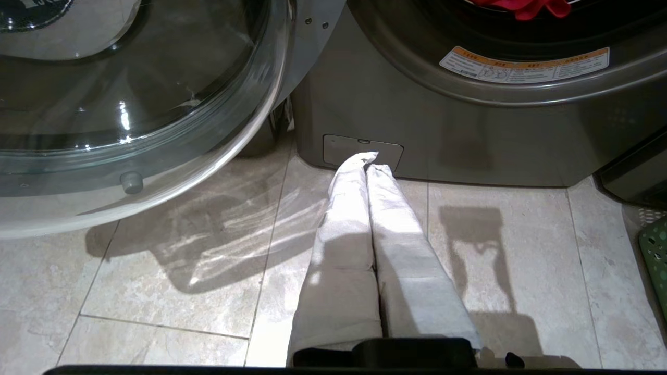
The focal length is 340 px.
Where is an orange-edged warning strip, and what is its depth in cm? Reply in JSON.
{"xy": [523, 65], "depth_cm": 51.1}
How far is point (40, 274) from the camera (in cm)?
67.8
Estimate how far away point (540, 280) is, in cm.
70.1
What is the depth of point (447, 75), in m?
0.527
